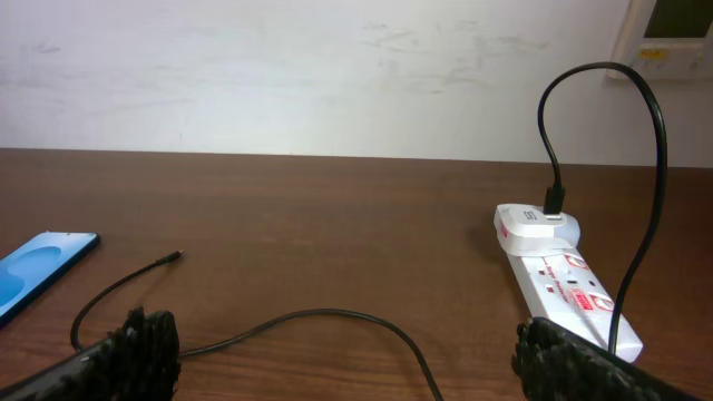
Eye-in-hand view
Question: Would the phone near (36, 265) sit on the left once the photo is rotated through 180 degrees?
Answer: no

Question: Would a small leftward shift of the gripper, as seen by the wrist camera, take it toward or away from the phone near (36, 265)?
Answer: toward

